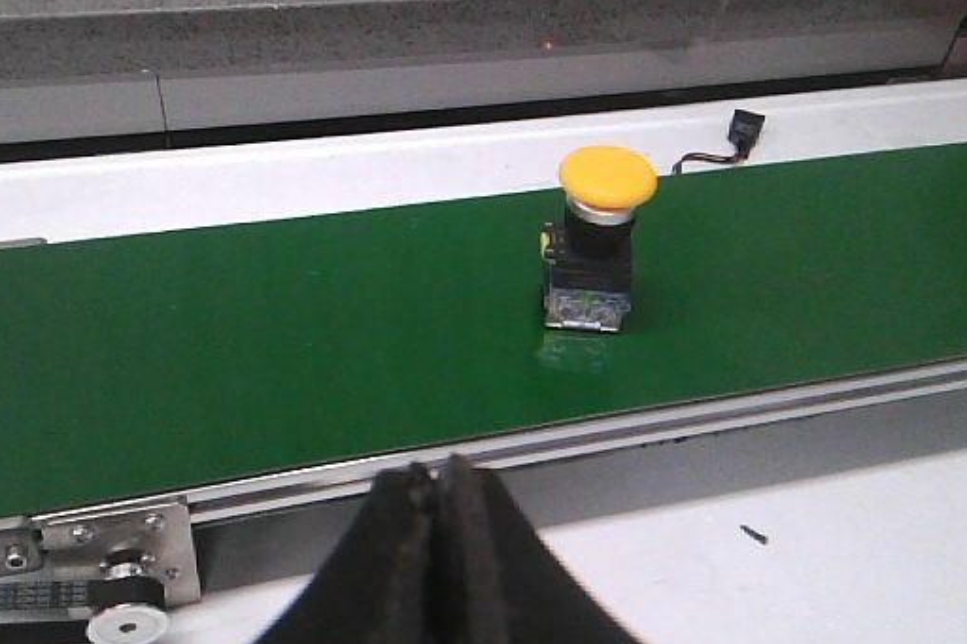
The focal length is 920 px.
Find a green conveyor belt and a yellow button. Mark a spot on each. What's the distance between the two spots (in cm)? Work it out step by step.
Green conveyor belt: pixel (10, 382), depth ~ 36.4 cm
Yellow button: pixel (610, 178), depth ~ 35.9 cm
Gap in the image plane ~ 24.7 cm
Depth gap = 36.4 - 35.9 = 0.5 cm
Distance = sqrt(gap in the image plane**2 + depth gap**2) = sqrt(24.7**2 + 0.5**2) = 24.7 cm
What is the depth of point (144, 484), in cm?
33.2
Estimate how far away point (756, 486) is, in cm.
43.4
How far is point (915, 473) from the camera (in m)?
0.443
